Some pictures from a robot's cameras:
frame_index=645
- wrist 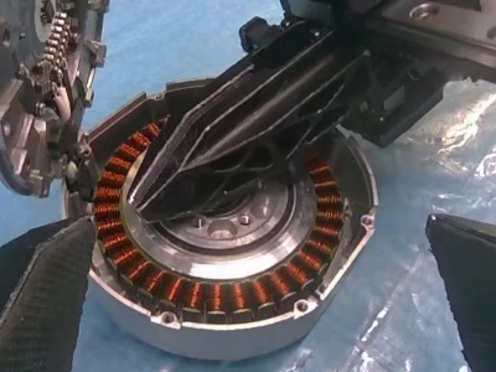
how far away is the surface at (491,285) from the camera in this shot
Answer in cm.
Approximately 8.3 cm.
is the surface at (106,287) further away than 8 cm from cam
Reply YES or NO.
YES
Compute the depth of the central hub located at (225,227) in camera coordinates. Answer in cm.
Maybe 14.3 cm.
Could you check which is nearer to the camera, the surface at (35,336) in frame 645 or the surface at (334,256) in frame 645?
The surface at (35,336) in frame 645 is closest.
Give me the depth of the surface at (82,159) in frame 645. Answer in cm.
About 14.4 cm.
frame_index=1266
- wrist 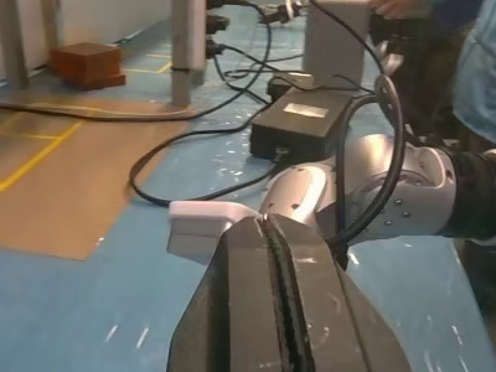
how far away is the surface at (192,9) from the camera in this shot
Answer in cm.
The depth is 72.5 cm.
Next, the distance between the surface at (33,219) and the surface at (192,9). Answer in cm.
Around 40.6 cm, point to point.
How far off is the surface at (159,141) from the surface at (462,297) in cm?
Around 42.5 cm.
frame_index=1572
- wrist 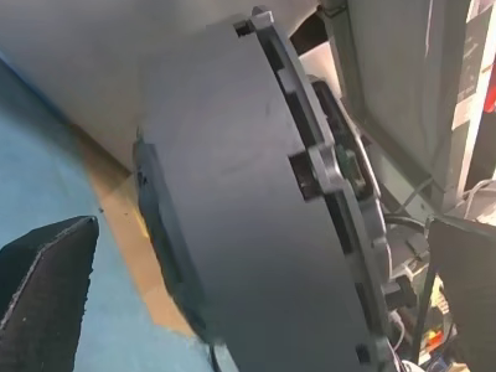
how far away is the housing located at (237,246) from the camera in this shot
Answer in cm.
I'd estimate 9.4 cm.
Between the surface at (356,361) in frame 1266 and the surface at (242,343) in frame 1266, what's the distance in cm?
roughly 1.5 cm
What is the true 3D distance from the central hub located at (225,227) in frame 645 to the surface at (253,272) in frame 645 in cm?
It comes to 1.6 cm.
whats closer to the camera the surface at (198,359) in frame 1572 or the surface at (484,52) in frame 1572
The surface at (198,359) in frame 1572.
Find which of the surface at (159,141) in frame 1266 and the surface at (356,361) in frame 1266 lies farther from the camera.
That's the surface at (159,141) in frame 1266.
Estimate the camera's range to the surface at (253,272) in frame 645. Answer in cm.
It's roughly 13.7 cm from the lens.
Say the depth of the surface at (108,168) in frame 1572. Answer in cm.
I'd estimate 74.2 cm.
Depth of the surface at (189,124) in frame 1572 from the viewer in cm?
About 9.9 cm.
